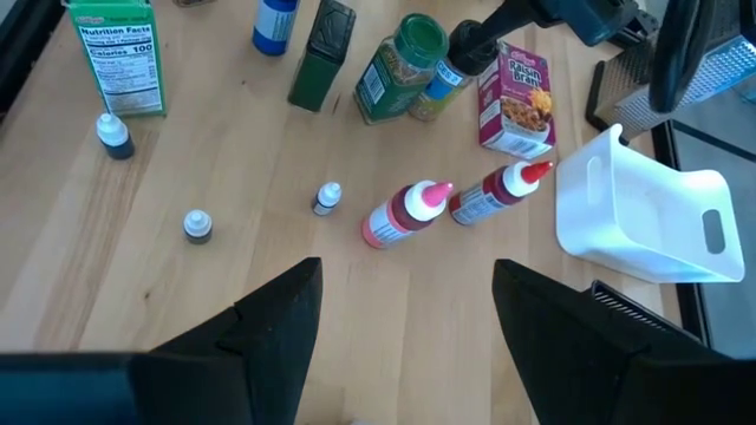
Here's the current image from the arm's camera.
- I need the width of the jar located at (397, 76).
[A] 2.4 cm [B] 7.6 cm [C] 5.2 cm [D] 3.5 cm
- [C]
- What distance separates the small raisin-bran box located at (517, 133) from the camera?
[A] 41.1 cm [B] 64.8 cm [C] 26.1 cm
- [A]
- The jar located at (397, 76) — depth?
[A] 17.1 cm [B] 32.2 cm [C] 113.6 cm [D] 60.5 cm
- [B]
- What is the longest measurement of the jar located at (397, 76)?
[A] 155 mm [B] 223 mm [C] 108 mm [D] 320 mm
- [C]
